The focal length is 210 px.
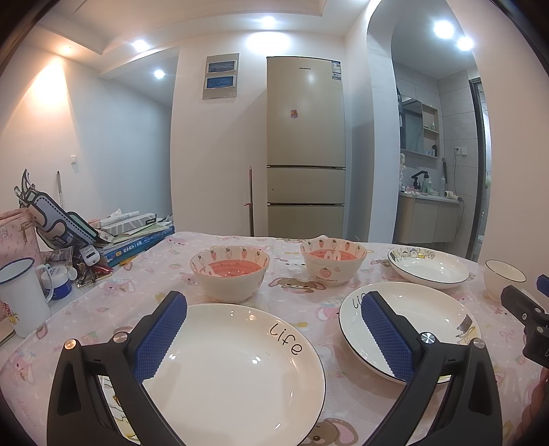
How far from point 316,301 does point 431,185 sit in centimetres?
224.7

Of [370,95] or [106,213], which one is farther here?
[106,213]

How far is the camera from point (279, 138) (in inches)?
49.20

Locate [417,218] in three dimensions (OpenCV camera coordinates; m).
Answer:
(1.191, -0.109, 1.454)

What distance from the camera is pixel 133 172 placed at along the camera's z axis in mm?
2630

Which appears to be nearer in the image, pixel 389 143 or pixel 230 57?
pixel 389 143

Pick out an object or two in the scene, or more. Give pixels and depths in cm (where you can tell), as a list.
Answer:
- white enamel mug [21,295]
- fridge [305,144]: 125.8 cm
- pink bag [14,237]

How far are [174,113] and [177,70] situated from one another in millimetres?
503

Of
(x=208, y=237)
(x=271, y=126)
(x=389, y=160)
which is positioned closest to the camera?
(x=208, y=237)

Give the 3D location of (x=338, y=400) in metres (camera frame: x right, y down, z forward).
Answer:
(0.059, 0.155, 0.139)

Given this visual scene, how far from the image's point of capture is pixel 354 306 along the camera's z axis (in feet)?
0.848

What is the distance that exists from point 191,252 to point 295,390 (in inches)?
16.66

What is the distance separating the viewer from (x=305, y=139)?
49.19 inches

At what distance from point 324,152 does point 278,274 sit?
110.6 centimetres

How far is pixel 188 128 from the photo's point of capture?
166.1 cm

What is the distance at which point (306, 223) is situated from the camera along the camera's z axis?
139.3cm

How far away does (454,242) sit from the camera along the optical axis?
64.18 inches

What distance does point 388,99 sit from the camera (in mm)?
1207
